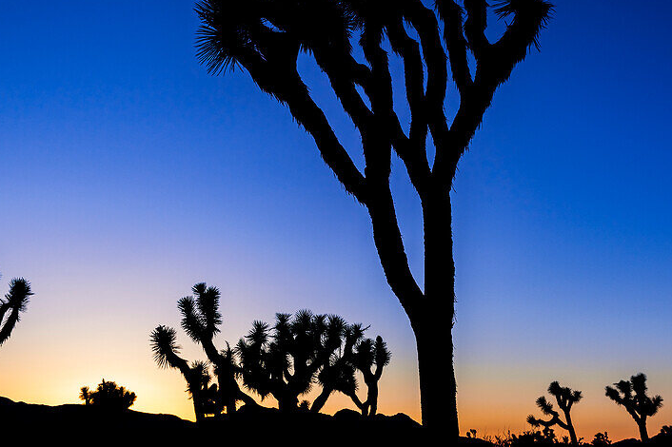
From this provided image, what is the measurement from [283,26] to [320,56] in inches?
32.6

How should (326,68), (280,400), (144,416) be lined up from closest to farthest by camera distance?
1. (326,68)
2. (144,416)
3. (280,400)

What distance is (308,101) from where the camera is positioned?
312 inches

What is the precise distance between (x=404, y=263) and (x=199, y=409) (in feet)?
46.0

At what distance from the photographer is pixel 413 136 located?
7758 millimetres

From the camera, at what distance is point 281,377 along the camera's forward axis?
18.8 m

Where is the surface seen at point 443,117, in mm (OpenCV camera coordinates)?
(1506, -1489, 7851)

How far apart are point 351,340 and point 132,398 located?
1426 cm

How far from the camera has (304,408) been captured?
2002 centimetres

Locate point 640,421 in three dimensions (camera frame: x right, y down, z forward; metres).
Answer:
(14.68, 9.53, 27.67)

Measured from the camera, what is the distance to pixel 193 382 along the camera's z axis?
1909 centimetres

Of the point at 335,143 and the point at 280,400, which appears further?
the point at 280,400

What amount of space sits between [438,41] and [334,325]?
13.3 meters

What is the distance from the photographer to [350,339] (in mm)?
20256

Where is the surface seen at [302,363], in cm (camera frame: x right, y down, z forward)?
(-106, 448, 1875)

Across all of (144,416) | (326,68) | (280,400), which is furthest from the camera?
(280,400)

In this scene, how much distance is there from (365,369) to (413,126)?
589 inches

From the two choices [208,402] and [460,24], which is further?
[208,402]

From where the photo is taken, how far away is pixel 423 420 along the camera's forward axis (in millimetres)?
6900

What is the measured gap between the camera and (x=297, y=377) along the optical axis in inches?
736

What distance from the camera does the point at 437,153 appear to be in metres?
7.67

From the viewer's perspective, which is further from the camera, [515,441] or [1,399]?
[1,399]

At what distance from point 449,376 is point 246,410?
633 cm
